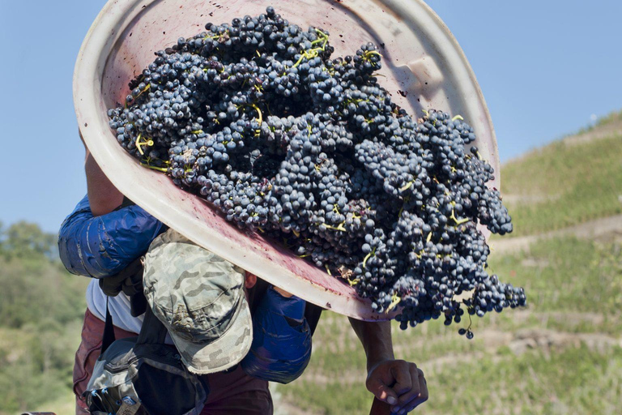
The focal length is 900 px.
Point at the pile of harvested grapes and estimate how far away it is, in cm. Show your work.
Pixel: (322, 163)
Edge pixels: (154, 62), (523, 293)
Span in the image = √((523 - 154)² + (293 - 62)²) = 435 px
Actual span ≈ 69.8 cm
Distance = focal length · actual span / span in the image = 900 · 69.8 / 435 = 144.4 cm
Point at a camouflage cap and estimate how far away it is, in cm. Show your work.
Pixel: (198, 302)
Edge pixels: (161, 234), (232, 365)
Span in the image = √((232 - 161)² + (365 - 234)²) = 149 px
Actual span ≈ 23.5 cm
Distance = focal length · actual span / span in the image = 900 · 23.5 / 149 = 141.9 cm
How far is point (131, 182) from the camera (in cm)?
134.3
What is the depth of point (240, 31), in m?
1.459
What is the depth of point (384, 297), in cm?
140.7
